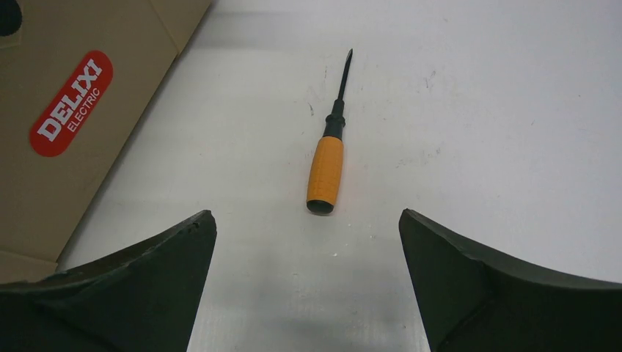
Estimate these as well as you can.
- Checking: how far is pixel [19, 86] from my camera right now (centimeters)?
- 16.6 centimeters
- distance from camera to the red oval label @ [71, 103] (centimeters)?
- 19.8 centimeters
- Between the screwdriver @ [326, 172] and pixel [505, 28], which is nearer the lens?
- the screwdriver @ [326, 172]
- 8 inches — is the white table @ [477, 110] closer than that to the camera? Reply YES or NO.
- NO
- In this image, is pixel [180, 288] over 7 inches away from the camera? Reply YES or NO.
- NO
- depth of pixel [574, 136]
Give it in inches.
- 9.2 inches
